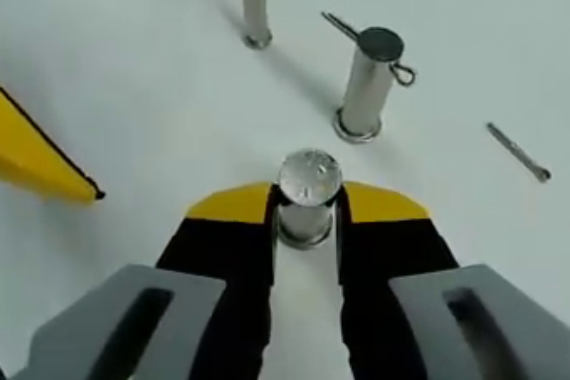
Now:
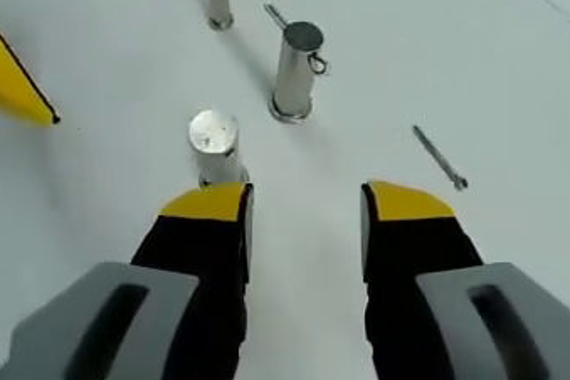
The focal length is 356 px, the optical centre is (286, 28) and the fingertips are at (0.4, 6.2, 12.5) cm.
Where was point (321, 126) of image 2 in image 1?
[393, 141]
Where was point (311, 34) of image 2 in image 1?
[390, 41]
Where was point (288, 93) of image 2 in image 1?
[359, 110]
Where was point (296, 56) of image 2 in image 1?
[374, 68]
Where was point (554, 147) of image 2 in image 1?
out of view
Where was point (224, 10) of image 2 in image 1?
[261, 26]
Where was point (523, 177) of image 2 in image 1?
out of view
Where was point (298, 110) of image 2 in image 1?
[369, 127]
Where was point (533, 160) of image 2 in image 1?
out of view
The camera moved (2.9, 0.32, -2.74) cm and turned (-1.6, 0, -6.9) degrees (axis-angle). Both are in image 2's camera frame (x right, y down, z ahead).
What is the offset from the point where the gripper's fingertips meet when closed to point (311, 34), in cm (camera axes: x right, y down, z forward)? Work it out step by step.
Match in image 1: (390, 41)
Lens distortion: small
With the camera's turn undone = (390, 41) rotated by (1.6, 0, 6.9) degrees = (388, 43)
Parallax in x = 388 - 311 = 77 px
Pixels from centre = 388 - 286 = 102 px
Depth = (focal length × move right - pixels from centre × move ahead) / parallax = (356 × 2.9 - 102 × (-2.74)) / 77 = (1032.4 - (-279.48)) / 77 = 1311.88 / 77 = 17.0 cm
Right of the camera = (x - centre x) × depth / focal length = (311 - 286) × 17.0 / 356 = 1.2 cm
Down from the camera = (y - centre y) × depth / focal length = (34 - 28) × 17.0 / 356 = 0.3 cm
Offset = (right, down, depth) - fingertips = (1.2, 0.3, 17.0) - (0.4, 6.2, 12.5) = (0.8, -5.9, 4.5) cm
If I closed now, would that point be between the fingertips? no
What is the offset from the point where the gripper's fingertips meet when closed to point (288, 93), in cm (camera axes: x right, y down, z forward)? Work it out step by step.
Match in image 1: (359, 110)
Lens distortion: small
With the camera's turn undone = (359, 110) rotated by (1.6, 0, 6.9) degrees = (349, 108)
Parallax in x = 349 - 288 = 61 px
Pixels from centre = 349 - 286 = 63 px
Depth = (focal length × move right - pixels from centre × move ahead) / parallax = (356 × 2.9 - 63 × (-2.74)) / 61 = (1032.4 - (-172.62)) / 61 = 1205.02 / 61 = 19.8 cm
Right of the camera = (x - centre x) × depth / focal length = (288 - 286) × 19.8 / 356 = 0.1 cm
Down from the camera = (y - centre y) × depth / focal length = (93 - 28) × 19.8 / 356 = 3.6 cm
Offset = (right, down, depth) - fingertips = (0.1, 3.6, 19.8) - (0.4, 6.2, 12.5) = (-0.3, -2.6, 7.3) cm
If I closed now, would that point be between the fingertips? no
